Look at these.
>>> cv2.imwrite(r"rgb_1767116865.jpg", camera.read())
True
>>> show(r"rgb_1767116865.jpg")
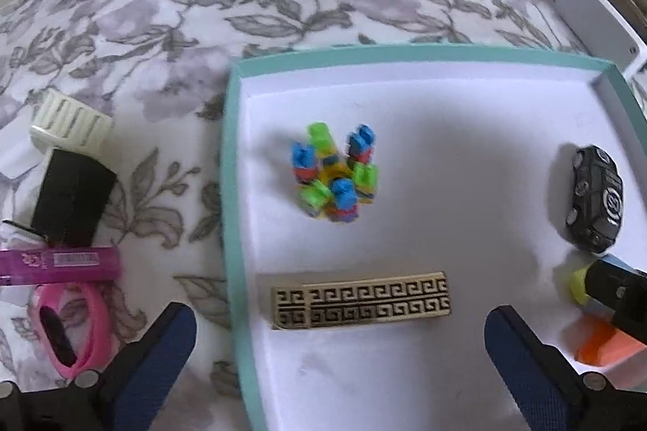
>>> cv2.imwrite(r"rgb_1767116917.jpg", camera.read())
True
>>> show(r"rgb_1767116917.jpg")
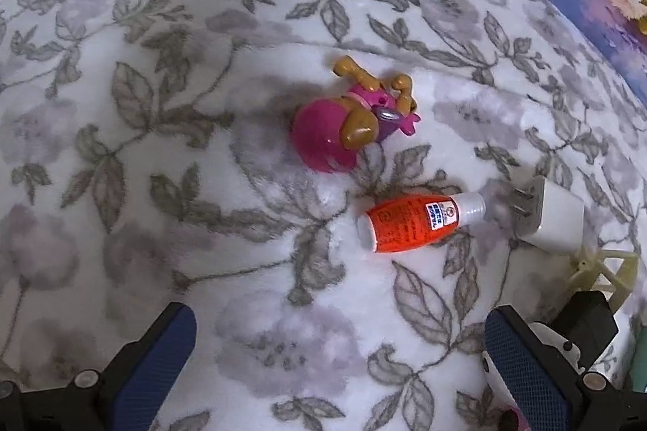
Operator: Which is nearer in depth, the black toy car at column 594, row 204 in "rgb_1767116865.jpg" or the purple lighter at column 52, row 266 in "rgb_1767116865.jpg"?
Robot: Going with the purple lighter.
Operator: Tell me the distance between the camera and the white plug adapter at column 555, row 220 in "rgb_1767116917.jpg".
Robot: Roughly 18.6 cm from the viewpoint.
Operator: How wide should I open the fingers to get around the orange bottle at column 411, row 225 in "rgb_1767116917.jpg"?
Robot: Somewhere near 2.5 cm.
